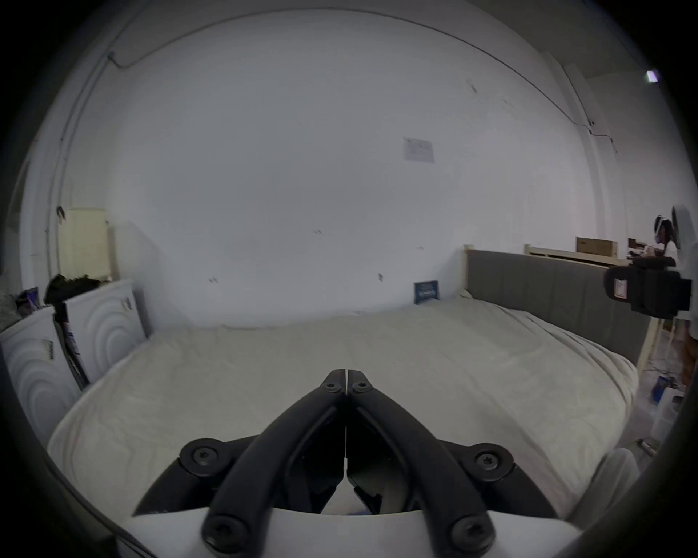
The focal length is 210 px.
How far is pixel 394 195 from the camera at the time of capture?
1.132 meters

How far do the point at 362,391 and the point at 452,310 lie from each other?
1067 millimetres

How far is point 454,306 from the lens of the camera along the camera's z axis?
1.041m

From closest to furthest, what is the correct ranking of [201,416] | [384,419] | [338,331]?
1. [384,419]
2. [201,416]
3. [338,331]

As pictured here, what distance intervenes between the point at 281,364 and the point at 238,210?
2.762 feet

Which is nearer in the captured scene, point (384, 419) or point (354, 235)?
point (384, 419)

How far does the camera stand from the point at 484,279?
1.034m

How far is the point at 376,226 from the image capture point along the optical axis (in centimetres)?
114.4

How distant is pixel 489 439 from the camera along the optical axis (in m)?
0.282

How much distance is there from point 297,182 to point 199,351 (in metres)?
0.965

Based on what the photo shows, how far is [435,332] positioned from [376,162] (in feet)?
3.163

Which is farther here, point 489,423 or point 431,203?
point 431,203

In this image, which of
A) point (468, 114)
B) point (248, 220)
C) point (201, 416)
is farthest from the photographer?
point (468, 114)

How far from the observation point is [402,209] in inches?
45.49

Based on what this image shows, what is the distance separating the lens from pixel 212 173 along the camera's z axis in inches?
35.95

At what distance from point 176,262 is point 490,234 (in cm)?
214.0

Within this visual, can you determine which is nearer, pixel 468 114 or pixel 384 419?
pixel 384 419

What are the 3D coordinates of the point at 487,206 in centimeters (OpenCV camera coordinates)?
(102.9, -55.3, 126.4)

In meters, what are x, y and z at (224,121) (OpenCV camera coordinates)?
(-0.750, -0.960, 0.852)

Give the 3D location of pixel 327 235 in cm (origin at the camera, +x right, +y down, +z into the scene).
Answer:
(-12.2, -24.1, 110.4)

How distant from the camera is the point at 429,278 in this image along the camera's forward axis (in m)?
1.261

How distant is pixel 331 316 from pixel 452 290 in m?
0.840

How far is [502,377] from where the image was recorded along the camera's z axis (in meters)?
0.448
